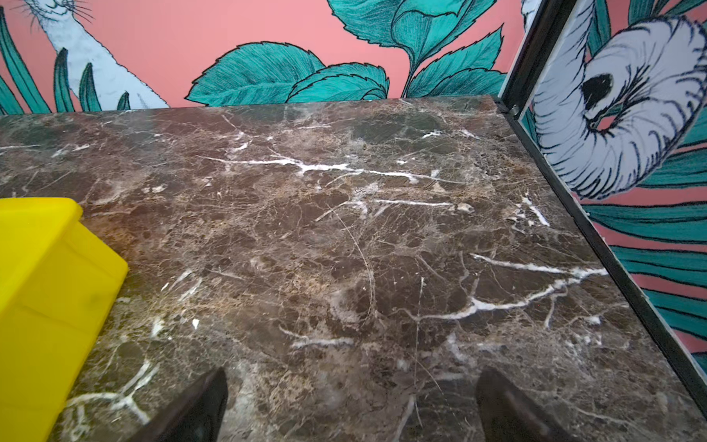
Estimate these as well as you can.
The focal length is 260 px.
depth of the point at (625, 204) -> 29.5cm
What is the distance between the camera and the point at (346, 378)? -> 18.5cm
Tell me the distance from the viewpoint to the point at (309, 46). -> 39.0cm
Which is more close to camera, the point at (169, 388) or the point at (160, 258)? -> The point at (169, 388)
